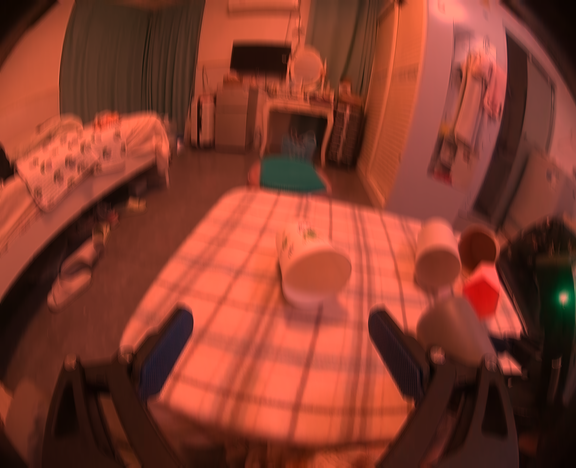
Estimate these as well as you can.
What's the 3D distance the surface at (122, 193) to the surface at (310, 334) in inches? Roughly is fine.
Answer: Just about 68 inches.
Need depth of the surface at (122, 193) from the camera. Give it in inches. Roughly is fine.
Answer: It's 52 inches away.
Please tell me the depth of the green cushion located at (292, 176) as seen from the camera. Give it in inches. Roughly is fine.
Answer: 25 inches.
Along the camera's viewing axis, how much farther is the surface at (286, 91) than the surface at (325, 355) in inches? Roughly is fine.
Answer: Roughly 75 inches farther from the camera.
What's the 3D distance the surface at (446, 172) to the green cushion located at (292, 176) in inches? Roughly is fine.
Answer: Around 49 inches, point to point.
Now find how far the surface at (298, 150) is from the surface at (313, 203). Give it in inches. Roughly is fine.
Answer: About 64 inches apart.
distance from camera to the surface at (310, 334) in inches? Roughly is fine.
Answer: About 8 inches from the camera.
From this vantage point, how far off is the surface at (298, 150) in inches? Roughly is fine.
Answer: Roughly 73 inches.
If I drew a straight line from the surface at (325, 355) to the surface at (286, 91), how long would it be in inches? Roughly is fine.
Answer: Roughly 106 inches in a straight line.
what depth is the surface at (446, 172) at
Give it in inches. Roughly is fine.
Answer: Roughly 44 inches from the viewpoint.
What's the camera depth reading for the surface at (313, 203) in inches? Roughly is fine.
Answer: Maybe 16 inches.
